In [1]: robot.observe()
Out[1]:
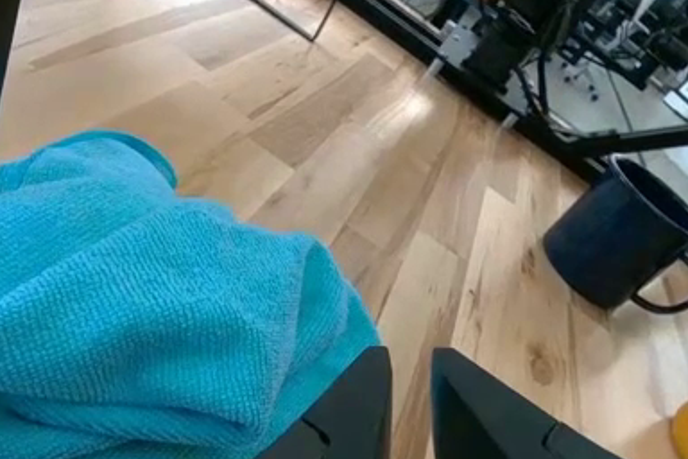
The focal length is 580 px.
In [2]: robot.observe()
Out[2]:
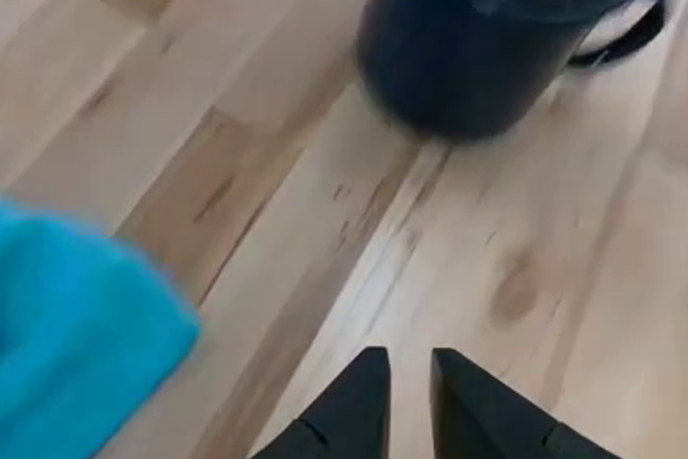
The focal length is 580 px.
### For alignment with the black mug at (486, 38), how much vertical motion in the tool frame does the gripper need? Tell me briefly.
Looks like 6.5 cm up.

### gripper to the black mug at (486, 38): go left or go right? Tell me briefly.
The black mug at (486, 38)? right.

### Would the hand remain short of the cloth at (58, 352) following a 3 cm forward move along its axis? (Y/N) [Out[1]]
Y.

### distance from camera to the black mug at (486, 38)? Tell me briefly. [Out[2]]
Somewhere near 20.5 cm.

